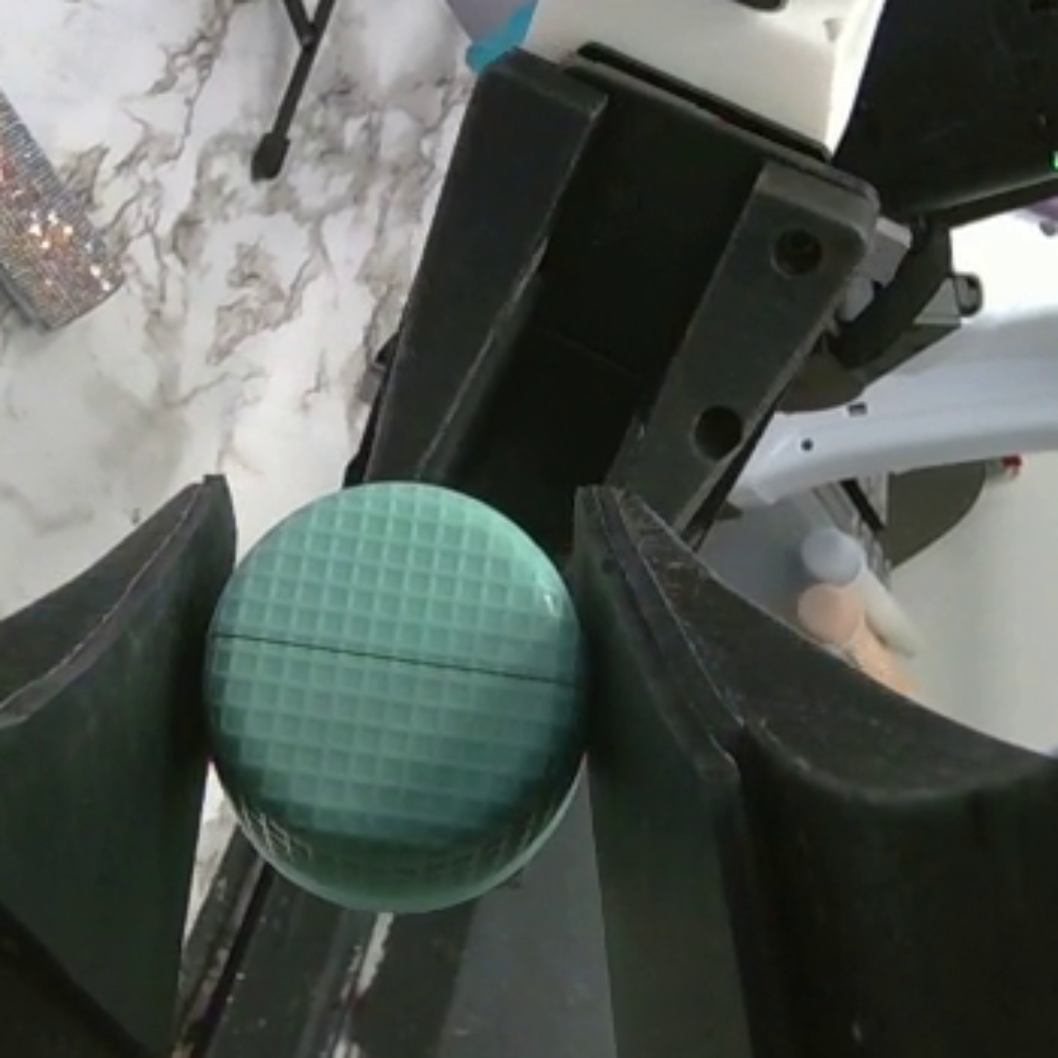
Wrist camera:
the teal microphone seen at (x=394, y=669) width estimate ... 3.6 cm
